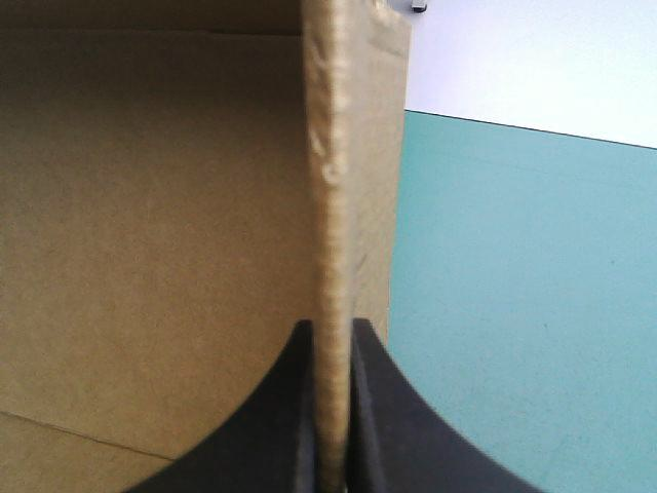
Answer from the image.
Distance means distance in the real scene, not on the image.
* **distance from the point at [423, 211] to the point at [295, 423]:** 0.441 meters
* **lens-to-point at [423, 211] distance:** 0.504 meters
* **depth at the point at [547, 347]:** 0.420 meters
